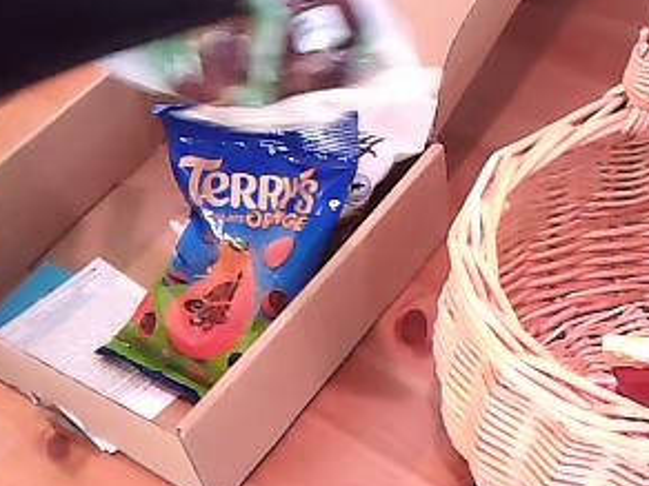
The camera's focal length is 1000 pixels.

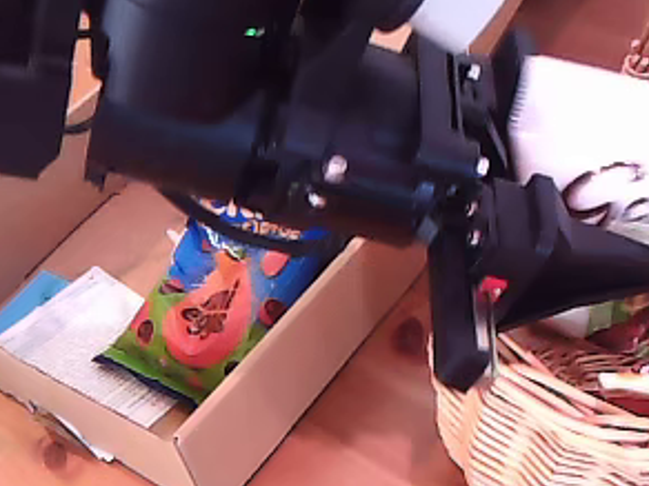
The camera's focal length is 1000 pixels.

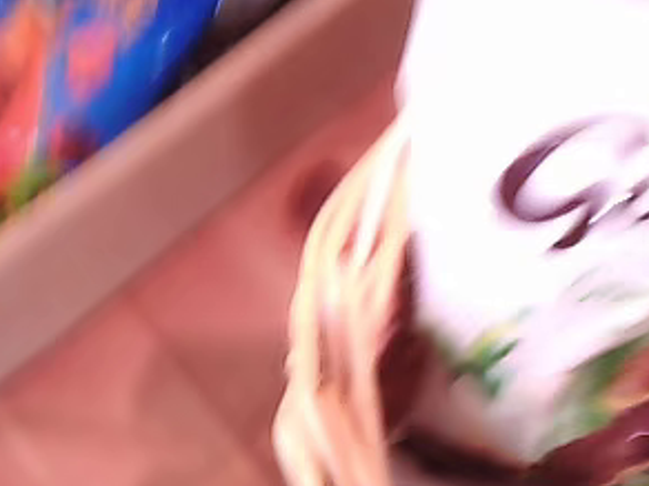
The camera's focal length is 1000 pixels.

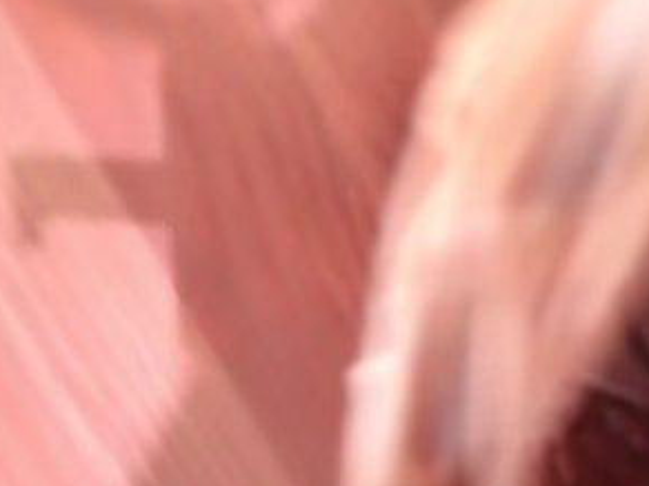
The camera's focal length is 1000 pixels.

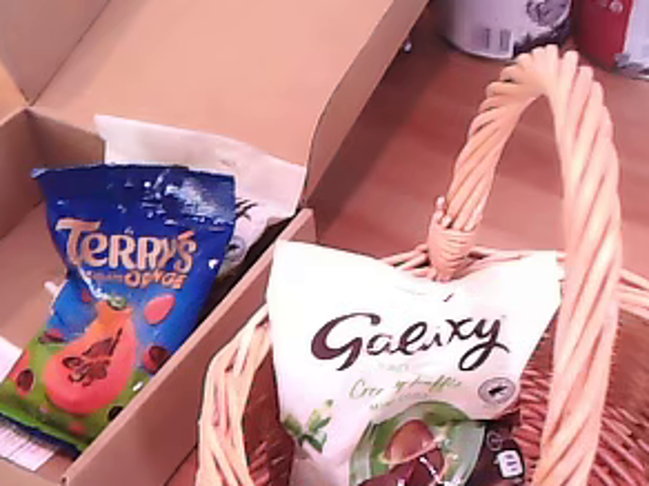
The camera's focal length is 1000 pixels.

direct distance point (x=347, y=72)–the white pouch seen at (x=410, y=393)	21.5 centimetres
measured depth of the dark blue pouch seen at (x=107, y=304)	51.8 centimetres
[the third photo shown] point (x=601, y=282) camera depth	19.5 centimetres
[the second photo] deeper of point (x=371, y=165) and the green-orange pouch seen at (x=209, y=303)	the green-orange pouch seen at (x=209, y=303)
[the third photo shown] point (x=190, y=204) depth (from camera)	30.7 centimetres
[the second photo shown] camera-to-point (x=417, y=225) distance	31.1 centimetres
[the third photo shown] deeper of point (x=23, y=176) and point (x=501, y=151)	point (x=23, y=176)
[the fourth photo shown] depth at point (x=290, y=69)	19.8 centimetres
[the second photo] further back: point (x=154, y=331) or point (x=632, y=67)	point (x=154, y=331)
